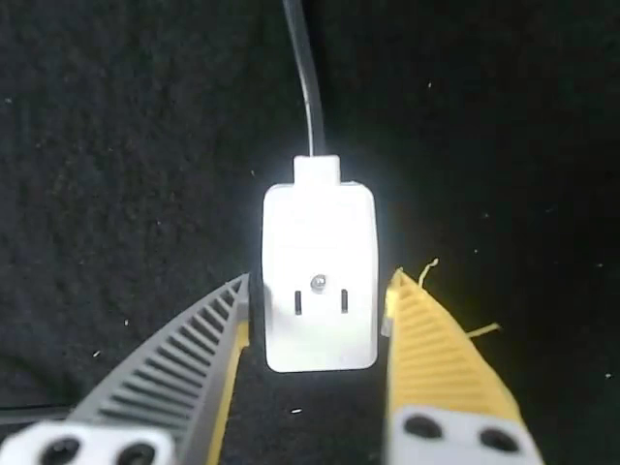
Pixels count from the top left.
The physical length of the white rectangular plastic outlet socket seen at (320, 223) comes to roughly 5.6 cm.
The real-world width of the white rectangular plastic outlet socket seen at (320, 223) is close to 3.0 cm.
